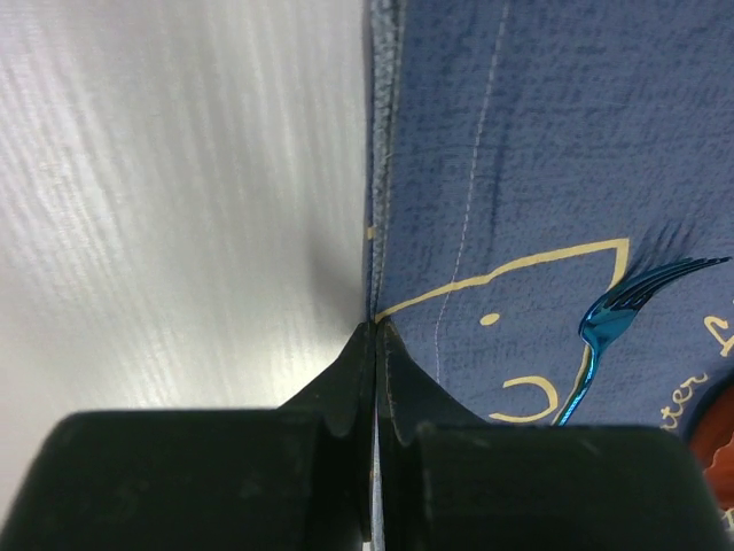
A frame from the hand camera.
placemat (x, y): x=551, y=149
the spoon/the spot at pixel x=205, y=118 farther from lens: Not in frame.
